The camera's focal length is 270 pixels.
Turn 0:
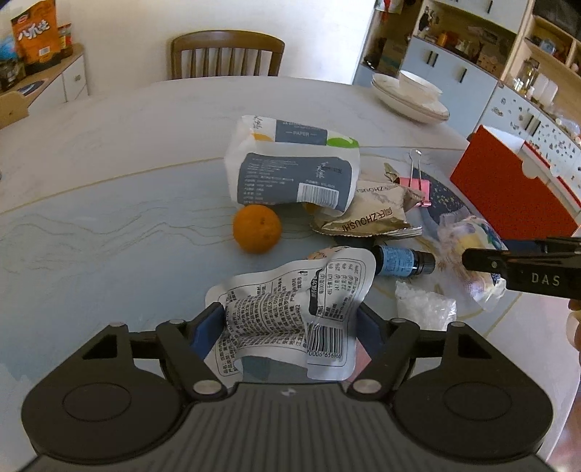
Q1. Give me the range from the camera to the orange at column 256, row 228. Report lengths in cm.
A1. ~19.0 cm

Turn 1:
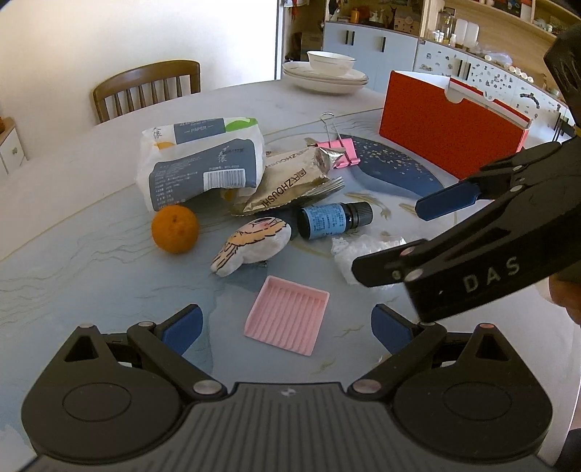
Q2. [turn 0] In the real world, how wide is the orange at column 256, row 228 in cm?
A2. ~3.7 cm

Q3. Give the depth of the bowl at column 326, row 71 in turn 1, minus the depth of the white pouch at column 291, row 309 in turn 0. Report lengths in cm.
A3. 38.7 cm

